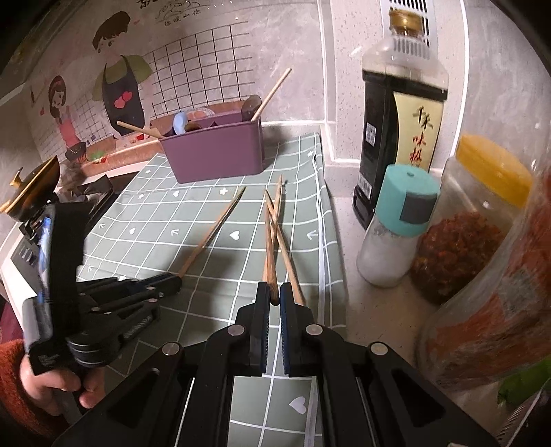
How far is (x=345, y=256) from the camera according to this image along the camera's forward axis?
0.238 m

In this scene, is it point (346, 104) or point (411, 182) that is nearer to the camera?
point (411, 182)

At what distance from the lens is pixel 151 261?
257 millimetres

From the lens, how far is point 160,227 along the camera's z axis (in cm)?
30.6

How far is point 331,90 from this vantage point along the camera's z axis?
36.2 cm

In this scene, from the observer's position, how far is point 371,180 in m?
0.216

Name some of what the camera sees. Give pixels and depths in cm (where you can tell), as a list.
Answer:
- stove (34, 220)
- purple holder (215, 151): 34.4 cm
- dark soy sauce bottle (403, 137): 15.7 cm
- teal-capped shaker (395, 226): 14.9 cm
- green checked mat (165, 220): 31.8 cm
- yellow-lidded jar (475, 213)

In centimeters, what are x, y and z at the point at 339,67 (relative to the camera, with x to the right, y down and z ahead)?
(7.8, -20.1, 19.0)

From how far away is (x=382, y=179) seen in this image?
19.8cm

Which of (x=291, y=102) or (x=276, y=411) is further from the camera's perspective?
(x=291, y=102)

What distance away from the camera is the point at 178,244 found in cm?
27.5

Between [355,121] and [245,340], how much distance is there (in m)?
0.277

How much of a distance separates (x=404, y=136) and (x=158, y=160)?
555mm

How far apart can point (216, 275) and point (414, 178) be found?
8.72 inches

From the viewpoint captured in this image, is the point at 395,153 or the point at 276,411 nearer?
the point at 276,411

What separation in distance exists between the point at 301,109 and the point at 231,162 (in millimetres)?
205

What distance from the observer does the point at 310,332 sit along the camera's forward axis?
7.6cm

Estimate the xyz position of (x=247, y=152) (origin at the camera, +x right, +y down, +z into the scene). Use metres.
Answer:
(-0.048, -0.141, 0.347)
